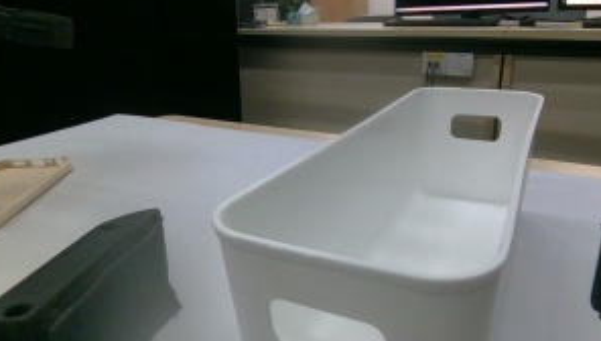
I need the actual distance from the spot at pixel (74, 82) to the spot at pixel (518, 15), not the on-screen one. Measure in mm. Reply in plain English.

Going straight from the spot at pixel (74, 82) to the spot at pixel (518, 15) covers 1622 millimeters.

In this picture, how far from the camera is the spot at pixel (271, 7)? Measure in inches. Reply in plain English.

Seen from the camera, the spot at pixel (271, 7) lies at a depth of 86.7 inches.

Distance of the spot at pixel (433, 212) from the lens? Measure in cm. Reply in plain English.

From the viewpoint of this photo, the spot at pixel (433, 212) is 35.7 centimeters away.

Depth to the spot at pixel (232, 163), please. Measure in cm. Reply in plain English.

The spot at pixel (232, 163) has a depth from the camera of 49.8 centimeters.

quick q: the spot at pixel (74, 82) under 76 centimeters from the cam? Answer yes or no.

no

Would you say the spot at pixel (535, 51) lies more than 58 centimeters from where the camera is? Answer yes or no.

yes

